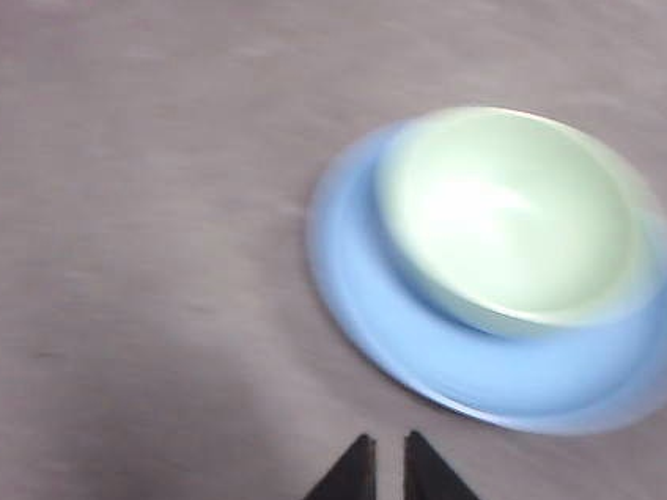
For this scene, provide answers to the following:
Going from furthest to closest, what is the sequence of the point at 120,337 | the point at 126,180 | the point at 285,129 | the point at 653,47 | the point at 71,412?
the point at 653,47 > the point at 285,129 > the point at 126,180 > the point at 120,337 > the point at 71,412

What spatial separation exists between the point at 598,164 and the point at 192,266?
0.232 metres

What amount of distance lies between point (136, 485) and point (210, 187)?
0.176 metres

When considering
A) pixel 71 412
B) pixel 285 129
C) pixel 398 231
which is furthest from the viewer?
pixel 285 129

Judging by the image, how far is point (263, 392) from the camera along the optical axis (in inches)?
13.73

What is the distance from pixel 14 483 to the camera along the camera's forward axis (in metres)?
0.316

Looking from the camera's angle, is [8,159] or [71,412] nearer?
[71,412]

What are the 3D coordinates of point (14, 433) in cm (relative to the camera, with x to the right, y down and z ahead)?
(-14.2, 8.2, 32.9)

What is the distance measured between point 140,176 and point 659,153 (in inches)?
13.11

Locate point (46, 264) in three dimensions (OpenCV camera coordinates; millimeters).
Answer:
(-148, 8, 385)

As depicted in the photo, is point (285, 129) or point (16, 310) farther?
point (285, 129)

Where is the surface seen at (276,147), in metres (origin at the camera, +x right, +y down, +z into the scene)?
(-0.035, -0.063, 0.448)

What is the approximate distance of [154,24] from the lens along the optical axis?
1.662 feet

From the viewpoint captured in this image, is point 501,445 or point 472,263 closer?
point 501,445

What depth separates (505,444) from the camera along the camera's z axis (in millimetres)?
340

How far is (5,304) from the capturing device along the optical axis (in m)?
0.369

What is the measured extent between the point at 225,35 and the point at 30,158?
0.158 metres

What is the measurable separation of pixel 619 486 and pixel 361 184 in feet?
0.681

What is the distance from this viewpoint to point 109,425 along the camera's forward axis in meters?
0.334

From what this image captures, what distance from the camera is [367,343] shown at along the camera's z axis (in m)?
0.350

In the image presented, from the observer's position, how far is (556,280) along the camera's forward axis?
389 millimetres

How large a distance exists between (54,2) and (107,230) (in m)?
0.203

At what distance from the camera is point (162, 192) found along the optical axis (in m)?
0.419
